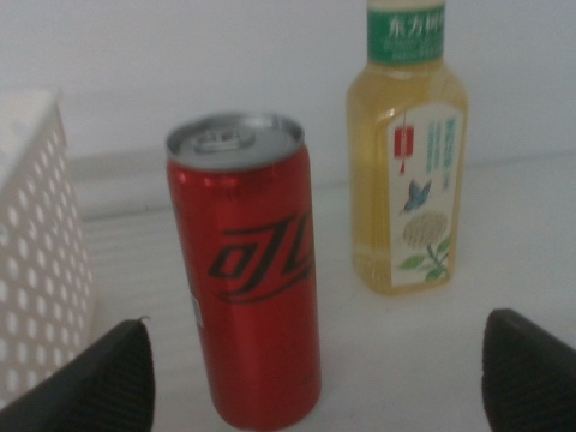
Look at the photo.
So how much further back is the can near 246,307 than the spot at pixel 240,175, then, in m? Digits only.
0.032
Check whether the spot at pixel 366,166 lies at a greater depth than the spot at pixel 285,179. (yes/no)
yes
The spot at pixel 124,220 vs the yellow juice bottle near 411,162, which is nearer the lens?
yellow juice bottle near 411,162
distance from camera to the spot at pixel 133,382, in m? Digits only.
0.107
